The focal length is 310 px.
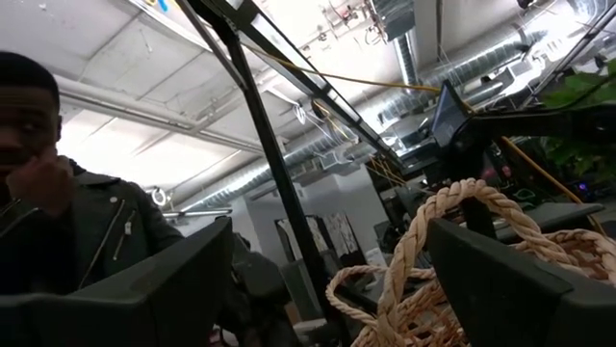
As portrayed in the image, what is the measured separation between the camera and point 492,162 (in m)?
0.998

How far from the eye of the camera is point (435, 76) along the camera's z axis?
4.451 m

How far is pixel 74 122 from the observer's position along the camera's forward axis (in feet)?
10.236

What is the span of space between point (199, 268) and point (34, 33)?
307.6 cm

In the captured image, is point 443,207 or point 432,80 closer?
point 443,207

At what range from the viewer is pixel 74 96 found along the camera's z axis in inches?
104.38

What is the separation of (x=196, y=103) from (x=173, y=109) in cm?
26.6

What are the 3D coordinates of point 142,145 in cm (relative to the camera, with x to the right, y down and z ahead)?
(-202.9, -37.6, 387.8)

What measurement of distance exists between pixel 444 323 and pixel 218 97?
3.680 meters

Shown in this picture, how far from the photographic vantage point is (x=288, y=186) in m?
0.818

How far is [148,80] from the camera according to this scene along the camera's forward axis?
305.7 cm

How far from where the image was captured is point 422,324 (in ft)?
1.317

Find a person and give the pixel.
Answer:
(48,201)

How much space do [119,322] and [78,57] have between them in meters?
3.238

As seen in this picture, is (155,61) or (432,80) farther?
(432,80)

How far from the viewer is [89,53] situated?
2.540 metres

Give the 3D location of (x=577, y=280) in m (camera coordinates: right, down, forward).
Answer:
(0.056, 0.022, 0.063)
